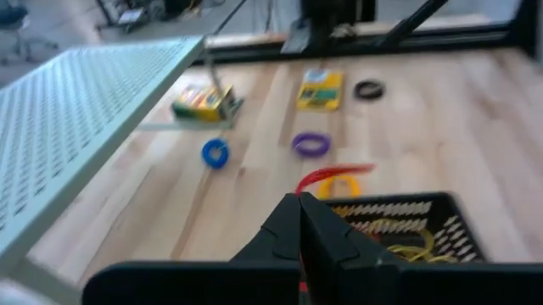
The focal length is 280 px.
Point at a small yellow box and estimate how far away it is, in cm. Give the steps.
Location: (319, 94)
Opposite edges: (300, 88), (341, 92)
Span in the image = √((341 − 300)² + (92 − 88)²) = 41 px
Physical span ≈ 7.5 cm
Distance from the camera = focal length × physical span ÷ span in the image = 280 × 7.5 ÷ 41 = 51.2 cm
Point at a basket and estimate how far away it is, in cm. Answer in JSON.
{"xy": [427, 211], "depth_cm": 26.1}
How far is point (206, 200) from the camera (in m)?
0.364
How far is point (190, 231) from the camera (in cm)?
33.1
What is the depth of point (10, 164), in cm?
21.8
